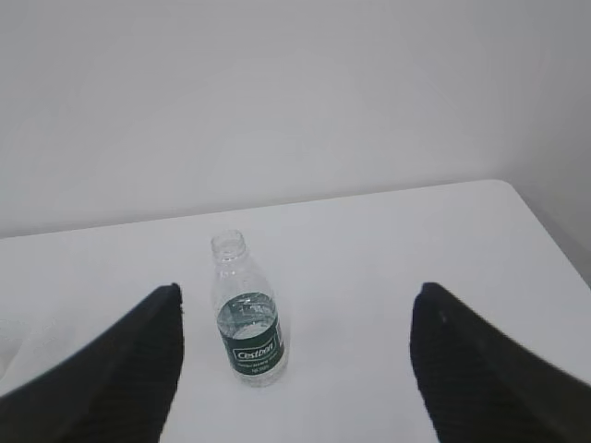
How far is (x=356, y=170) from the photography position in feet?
2.376

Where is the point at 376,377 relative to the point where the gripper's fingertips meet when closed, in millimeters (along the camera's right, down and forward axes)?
(80, 149, 338)

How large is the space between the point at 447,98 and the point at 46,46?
543 millimetres

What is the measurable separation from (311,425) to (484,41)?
20.34 inches

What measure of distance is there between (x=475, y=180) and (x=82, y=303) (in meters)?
0.614

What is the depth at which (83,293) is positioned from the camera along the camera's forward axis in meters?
0.614

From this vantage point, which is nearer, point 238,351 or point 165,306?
point 165,306

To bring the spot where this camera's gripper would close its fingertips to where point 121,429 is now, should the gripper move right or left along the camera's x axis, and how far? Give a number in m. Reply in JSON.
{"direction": "left", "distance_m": 0.030}

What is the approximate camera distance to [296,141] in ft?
2.252

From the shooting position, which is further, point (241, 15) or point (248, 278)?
point (241, 15)

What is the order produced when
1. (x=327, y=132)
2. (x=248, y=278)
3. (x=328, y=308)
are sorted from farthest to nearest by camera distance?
(x=327, y=132), (x=328, y=308), (x=248, y=278)

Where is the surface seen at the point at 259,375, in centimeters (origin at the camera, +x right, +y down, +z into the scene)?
(-3.8, 16.9, 45.0)

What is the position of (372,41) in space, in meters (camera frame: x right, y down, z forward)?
(0.099, -0.216, 0.600)

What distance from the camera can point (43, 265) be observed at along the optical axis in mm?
675

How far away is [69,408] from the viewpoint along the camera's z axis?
67mm

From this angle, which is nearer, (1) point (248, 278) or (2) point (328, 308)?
(1) point (248, 278)

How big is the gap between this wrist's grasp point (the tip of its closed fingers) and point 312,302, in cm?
44.2

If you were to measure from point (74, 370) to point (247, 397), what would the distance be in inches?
16.32

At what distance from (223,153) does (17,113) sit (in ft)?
0.941

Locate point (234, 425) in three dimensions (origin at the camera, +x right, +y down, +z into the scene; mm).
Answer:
(-61, 212, 436)

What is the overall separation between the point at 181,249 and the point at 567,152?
617 millimetres

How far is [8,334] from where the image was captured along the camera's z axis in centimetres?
56.9

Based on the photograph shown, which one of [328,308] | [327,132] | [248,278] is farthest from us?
[327,132]

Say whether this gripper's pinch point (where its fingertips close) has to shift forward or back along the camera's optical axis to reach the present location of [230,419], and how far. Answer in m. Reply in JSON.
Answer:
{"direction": "forward", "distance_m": 0.321}

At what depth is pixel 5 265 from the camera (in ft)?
2.252

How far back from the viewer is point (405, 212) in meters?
0.675

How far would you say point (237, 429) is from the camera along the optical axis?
0.432 metres
